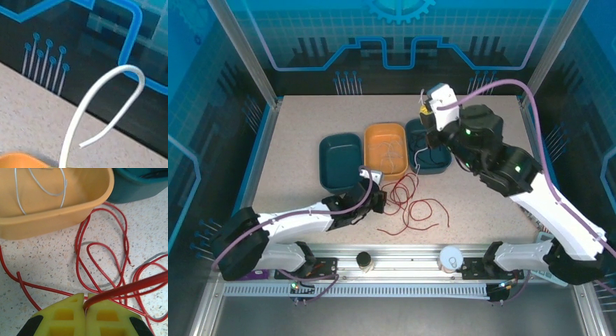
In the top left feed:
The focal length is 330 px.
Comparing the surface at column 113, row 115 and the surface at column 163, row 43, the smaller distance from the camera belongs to the surface at column 163, row 43.
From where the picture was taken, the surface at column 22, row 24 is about 76.9 cm away.
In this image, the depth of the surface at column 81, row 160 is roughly 68.3 cm.
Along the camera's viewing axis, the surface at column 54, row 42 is 75.0 cm out.
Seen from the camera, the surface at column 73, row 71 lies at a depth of 76.4 cm.
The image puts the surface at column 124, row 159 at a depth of 71.2 cm.
